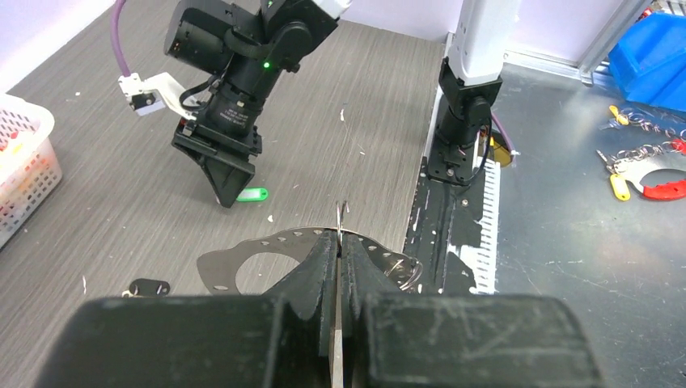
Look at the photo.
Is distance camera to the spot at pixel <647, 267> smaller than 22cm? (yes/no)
No.
